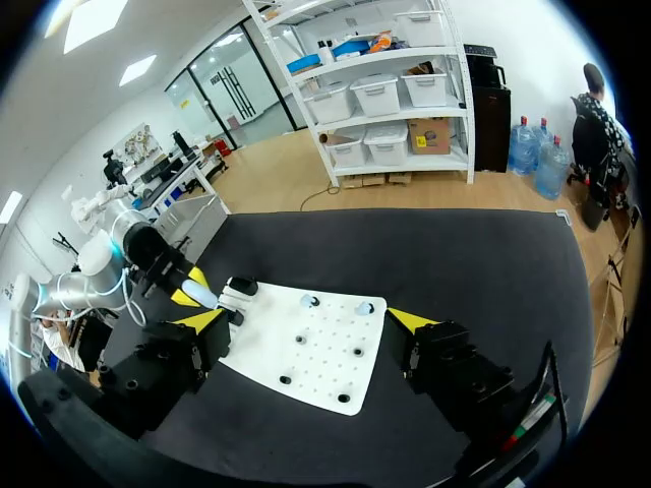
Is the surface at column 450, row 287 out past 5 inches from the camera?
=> Yes.
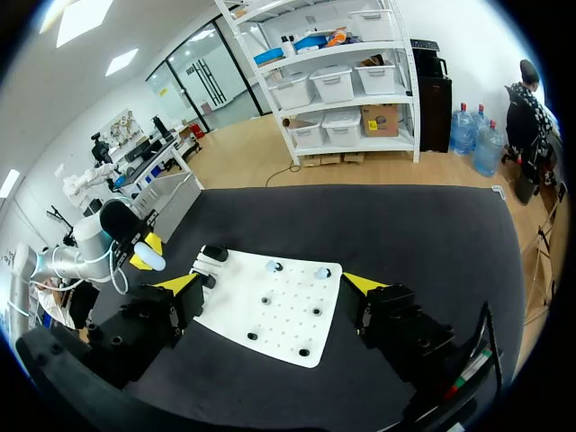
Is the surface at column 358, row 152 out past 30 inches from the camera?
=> Yes.
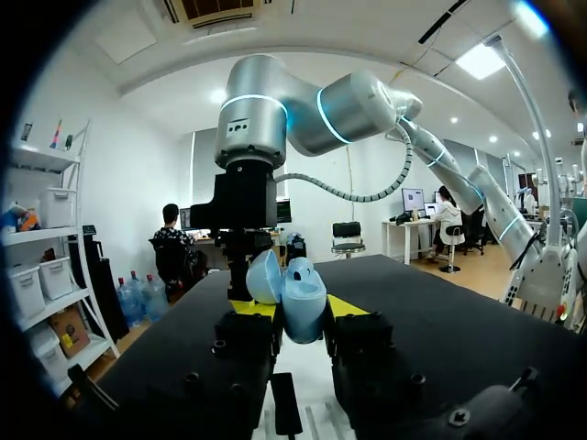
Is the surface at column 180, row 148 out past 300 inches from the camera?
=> No.
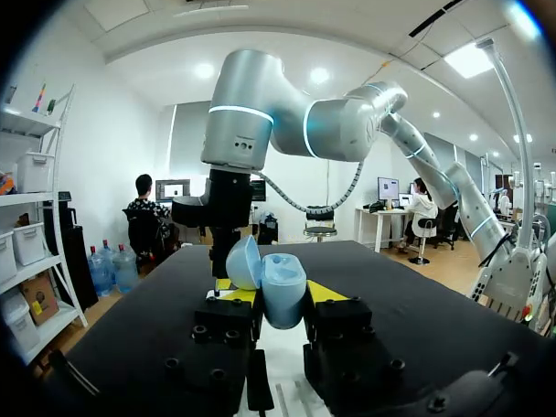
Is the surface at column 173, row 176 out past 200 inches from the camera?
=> No.
